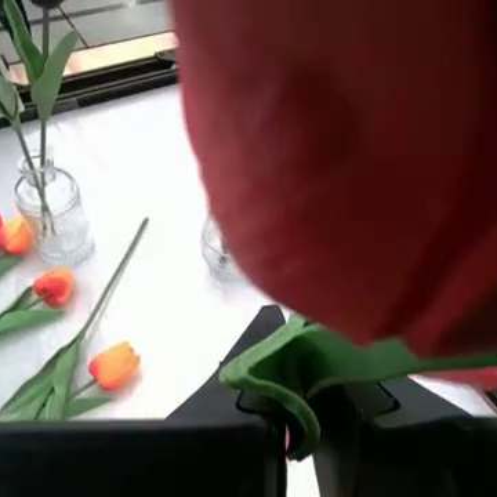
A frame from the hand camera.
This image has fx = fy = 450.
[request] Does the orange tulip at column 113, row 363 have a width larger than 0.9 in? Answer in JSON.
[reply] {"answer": true}
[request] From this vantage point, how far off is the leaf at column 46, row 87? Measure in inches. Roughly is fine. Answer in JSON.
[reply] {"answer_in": 14}
